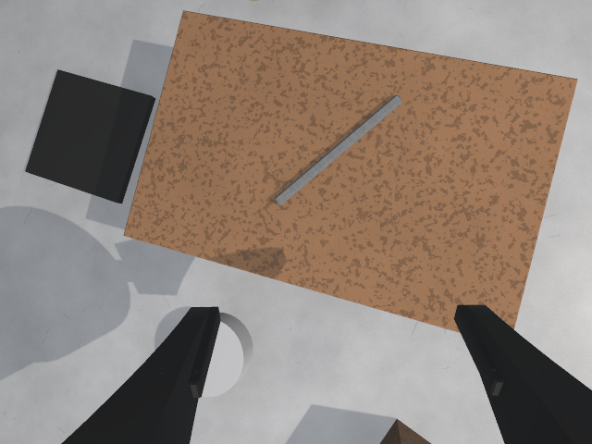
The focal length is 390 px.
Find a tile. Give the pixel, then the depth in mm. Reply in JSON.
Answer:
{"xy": [90, 135], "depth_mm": 296}

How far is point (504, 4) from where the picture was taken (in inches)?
9.95

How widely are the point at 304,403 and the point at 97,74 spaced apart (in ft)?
0.95

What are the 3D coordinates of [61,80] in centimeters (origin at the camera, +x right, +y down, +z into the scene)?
(-18.1, -10.9, 30.3)

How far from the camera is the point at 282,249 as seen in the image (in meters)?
0.20

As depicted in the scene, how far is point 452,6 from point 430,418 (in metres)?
0.27

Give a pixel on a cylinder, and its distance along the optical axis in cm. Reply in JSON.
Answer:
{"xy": [228, 356], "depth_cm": 25.2}

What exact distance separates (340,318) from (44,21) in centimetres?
32.8

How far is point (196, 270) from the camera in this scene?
28.1 centimetres

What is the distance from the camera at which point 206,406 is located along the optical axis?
27.5 cm

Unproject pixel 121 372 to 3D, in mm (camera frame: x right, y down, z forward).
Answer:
(-128, 111, 288)

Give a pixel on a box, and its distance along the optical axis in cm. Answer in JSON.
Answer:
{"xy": [383, 199], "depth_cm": 19.6}

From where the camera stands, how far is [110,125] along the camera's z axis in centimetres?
29.3

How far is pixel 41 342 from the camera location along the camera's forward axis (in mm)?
301

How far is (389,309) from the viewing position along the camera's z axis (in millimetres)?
193

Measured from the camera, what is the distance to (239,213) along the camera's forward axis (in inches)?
8.24

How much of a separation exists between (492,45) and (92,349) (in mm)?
355
